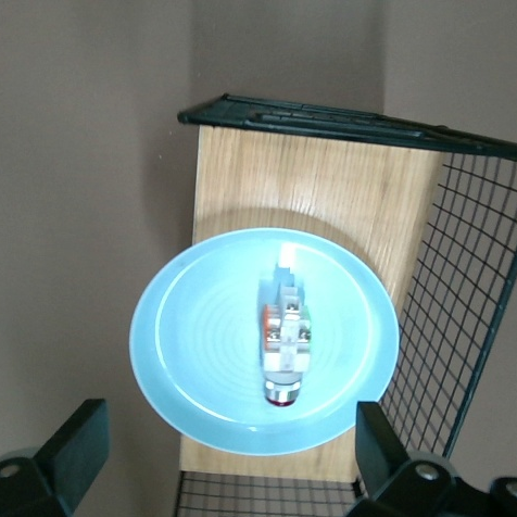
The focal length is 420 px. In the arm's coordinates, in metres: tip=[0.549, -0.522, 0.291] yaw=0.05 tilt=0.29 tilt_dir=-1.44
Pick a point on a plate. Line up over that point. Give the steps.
Plate: pixel (200, 326)
Spot straight below the gripper: (238, 283)
Error right in the picture: about -0.029 m
Error up in the picture: about -0.035 m
Picture right, in the arm's axes = (cos(yaw), sin(yaw)) = (cos(0.05), sin(0.05)) = (0.999, 0.050)
Picture up, in the arm's axes = (-sin(yaw), cos(yaw)) = (-0.050, 0.999)
Move = error right * picture right + error up * picture up = -0.029 * (0.999, 0.050) + (-0.035) * (-0.050, 0.999) = (-0.027, -0.036) m
New position = tip + move = (0.549, -0.522) + (-0.027, -0.036) = (0.522, -0.558) m
Length of the move = sqrt((-0.027)^2 + (-0.036)^2) = 0.045 m
Lined up to begin with (within 0.02 m)? 0.045 >= 0.02, so no
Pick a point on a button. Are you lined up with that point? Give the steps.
Button: pixel (282, 339)
Spot straight below the gripper: (238, 283)
Error right in the picture: about 0.028 m
Error up in the picture: about -0.023 m
Picture right, in the arm's axes = (cos(yaw), sin(yaw)) = (cos(0.05), sin(0.05)) = (0.999, 0.050)
Picture up, in the arm's axes = (-sin(yaw), cos(yaw)) = (-0.050, 0.999)
Move = error right * picture right + error up * picture up = 0.028 * (0.999, 0.050) + (-0.023) * (-0.050, 0.999) = (0.029, -0.022) m
New position = tip + move = (0.549, -0.522) + (0.029, -0.022) = (0.578, -0.544) m
Length of the move = sqrt(0.029^2 + (-0.022)^2) = 0.036 m
Lined up (within 0.02 m)? 0.036 >= 0.02, so no
